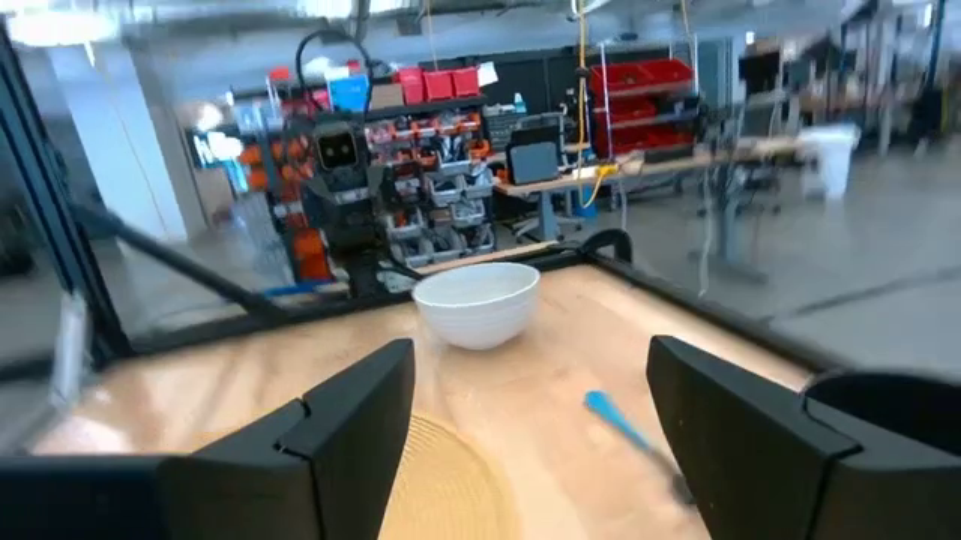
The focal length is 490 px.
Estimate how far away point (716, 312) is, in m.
0.529
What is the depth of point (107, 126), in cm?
447.4
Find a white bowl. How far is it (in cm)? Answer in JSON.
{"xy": [475, 287], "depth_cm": 62.2}
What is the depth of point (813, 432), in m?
0.063
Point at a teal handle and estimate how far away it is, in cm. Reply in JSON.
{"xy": [598, 402], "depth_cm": 42.2}
